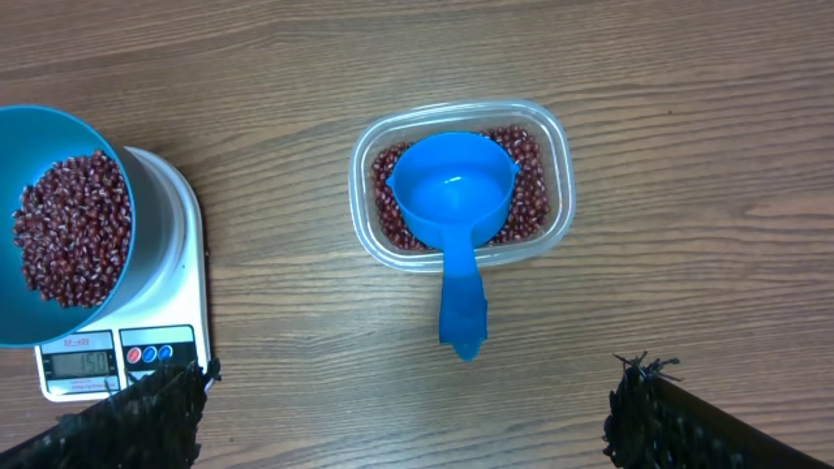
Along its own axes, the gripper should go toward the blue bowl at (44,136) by 0.289 meters left and 0.004 meters up.
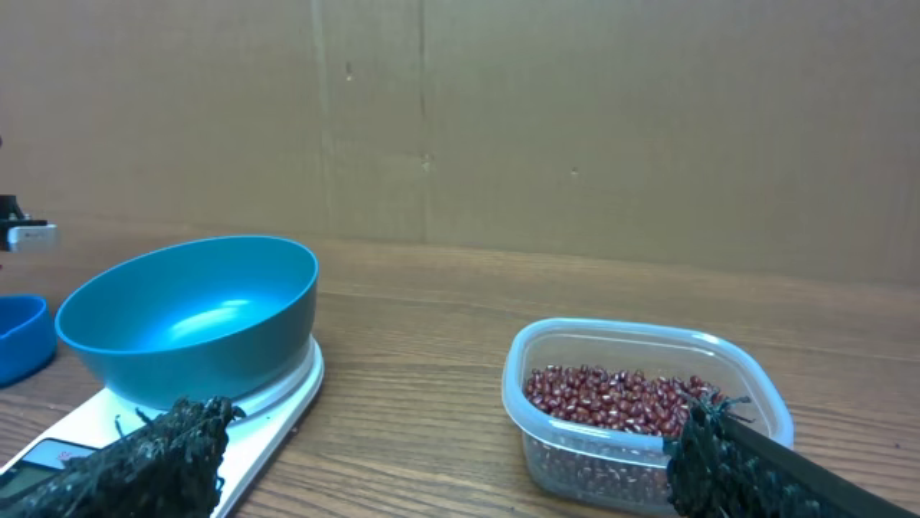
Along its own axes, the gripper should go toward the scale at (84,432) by 0.253 meters left and 0.168 meters down.
